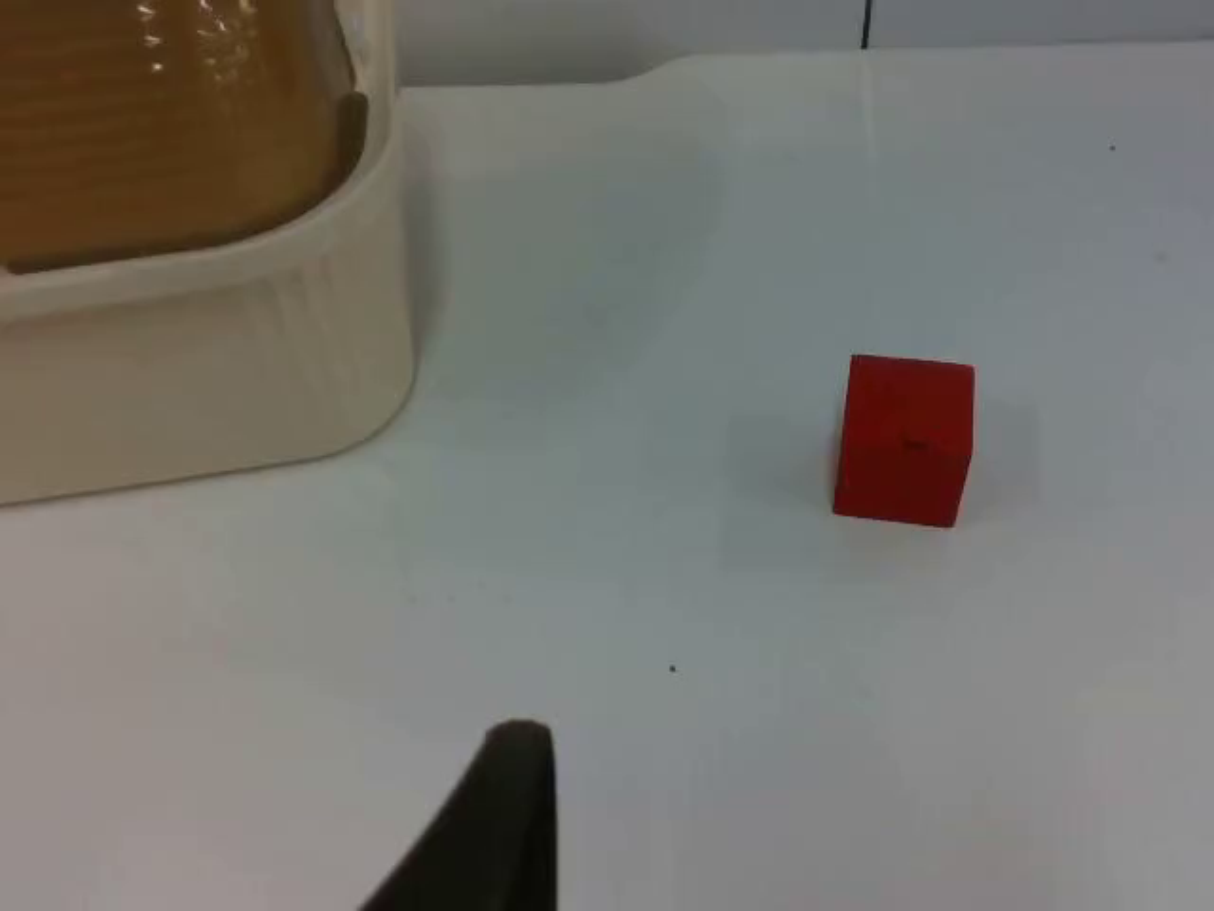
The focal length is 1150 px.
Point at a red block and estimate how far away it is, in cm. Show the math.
Location: (907, 418)
Edge pixels: (898, 520), (916, 361)
Size in pixels = √((916 − 898)² + (520 − 361)²) = 160 px
Real size ≈ 6.4 cm
Depth = focal length × real size ÷ size in pixels = 1150 × 6.4 ÷ 160 = 46.0 cm
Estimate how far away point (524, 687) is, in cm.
43.4
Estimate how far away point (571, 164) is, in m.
0.66
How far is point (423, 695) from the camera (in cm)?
43.5
